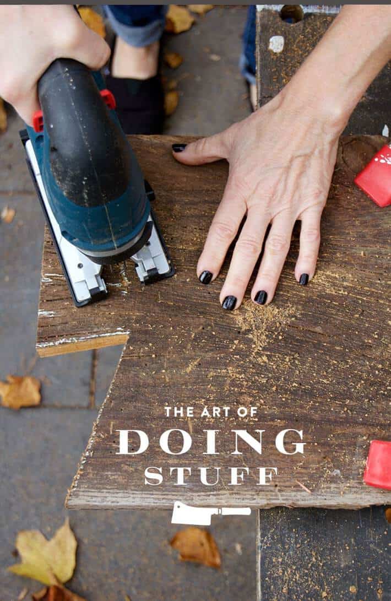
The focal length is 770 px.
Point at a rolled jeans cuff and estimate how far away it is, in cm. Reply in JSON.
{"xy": [137, 32], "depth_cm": 113.1}
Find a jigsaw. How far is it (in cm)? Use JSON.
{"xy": [91, 183], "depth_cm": 60.6}
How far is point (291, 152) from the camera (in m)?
0.753
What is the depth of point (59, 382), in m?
1.117
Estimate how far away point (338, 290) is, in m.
0.746
